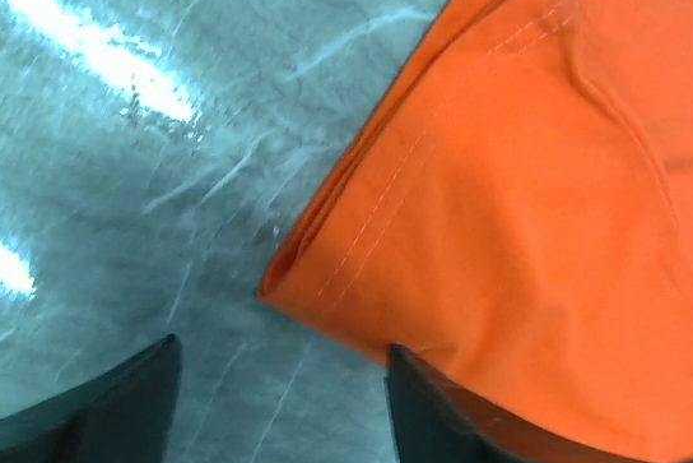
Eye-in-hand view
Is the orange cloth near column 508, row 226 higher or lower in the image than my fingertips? Higher
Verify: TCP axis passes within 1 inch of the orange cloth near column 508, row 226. Nope
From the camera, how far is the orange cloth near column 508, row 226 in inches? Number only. 7.0
